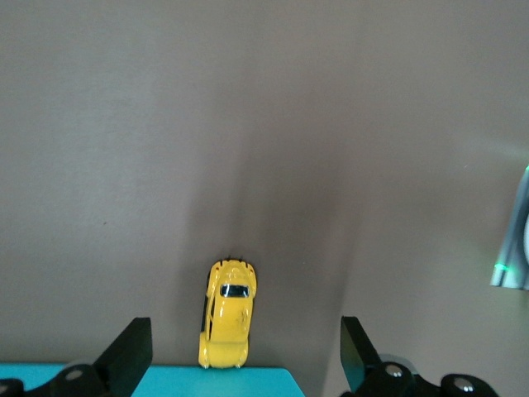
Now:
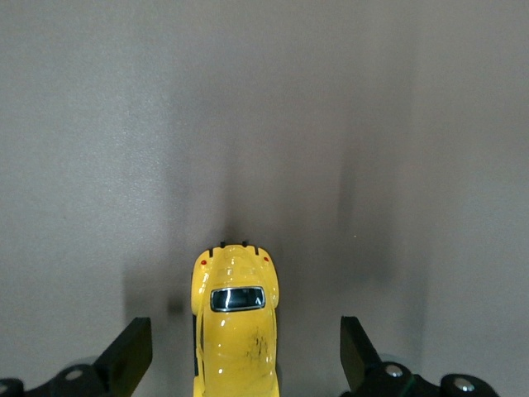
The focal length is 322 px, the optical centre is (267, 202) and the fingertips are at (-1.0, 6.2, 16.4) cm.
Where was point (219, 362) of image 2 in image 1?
[219, 325]
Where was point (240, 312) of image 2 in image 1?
[233, 298]
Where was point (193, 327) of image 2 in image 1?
[205, 304]
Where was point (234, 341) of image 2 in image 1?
[228, 314]
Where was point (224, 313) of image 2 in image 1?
[225, 297]
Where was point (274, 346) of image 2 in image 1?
[251, 316]
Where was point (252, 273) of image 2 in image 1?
[243, 277]
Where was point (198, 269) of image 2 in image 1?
[213, 271]
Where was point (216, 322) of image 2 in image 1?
[220, 302]
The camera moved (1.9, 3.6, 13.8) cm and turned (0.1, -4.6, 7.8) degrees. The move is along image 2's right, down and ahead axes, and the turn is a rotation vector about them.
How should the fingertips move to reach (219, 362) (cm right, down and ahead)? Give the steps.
Match in image 1: (219, 325)
Lens distortion: small
Without the rotation = (219, 325) rotated by (-0.1, 4.6, -7.8) degrees = (262, 328)
Shift in x = 262 − 219 = 43 px
Pixels from centre = 262 − 267 = -5 px
Depth = (focal length × move right − pixels from centre × move ahead) / shift = (322 × 1.9 − (-5) × 13.8) / 43 = (611.8 − (-69)) / 43 = 680.8 / 43 = 15.8 cm
Right of the camera ≈ -2.4 cm
Down from the camera ≈ 8.0 cm
Offset = (right, down, depth) − fingertips = (-2.4, 8.0, 15.8) − (-1.0, 6.2, 16.4) = (-1.4, 1.8, -0.6) cm
Between the fingers? maybe
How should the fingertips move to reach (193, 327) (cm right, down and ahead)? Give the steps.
Match in image 1: (205, 304)
Lens distortion: small
Without the rotation = (205, 304) rotated by (-0.1, 4.6, -7.8) degrees = (246, 309)
Shift in x = 246 − 193 = 53 px
Pixels from centre = 246 − 267 = -21 px
Depth = (focal length × move right − pixels from centre × move ahead) / shift = (322 × 1.9 − (-21) × 13.8) / 53 = (611.8 − (-289.8)) / 53 = 901.6 / 53 = 17.0 cm
Right of the camera = (x − centre x) × depth / focal length = (193 − 267) × 17.0 / 322 = -3.9 cm
Down from the camera = (y − centre y) × depth / focal length = (327 − 202) × 17.0 / 322 = 6.6 cm
Offset = (right, down, depth) − fingertips = (-3.9, 6.6, 17.0) − (-1.0, 6.2, 16.4) = (-2.9, 0.4, 0.6) cm
Between the fingers? maybe
